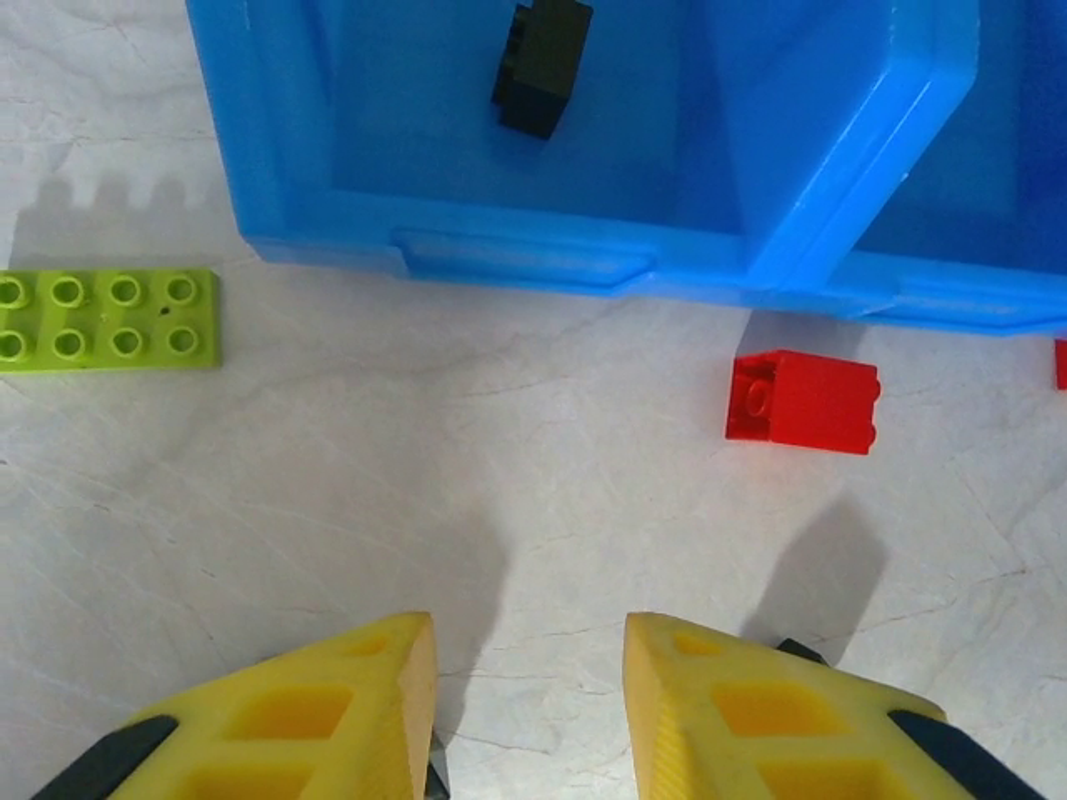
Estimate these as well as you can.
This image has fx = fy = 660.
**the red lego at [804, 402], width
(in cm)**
Roughly 3.2 cm.

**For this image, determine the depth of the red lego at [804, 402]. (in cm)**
22.0 cm from the camera.

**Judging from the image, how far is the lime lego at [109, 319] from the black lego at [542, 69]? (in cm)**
15.6 cm or so.

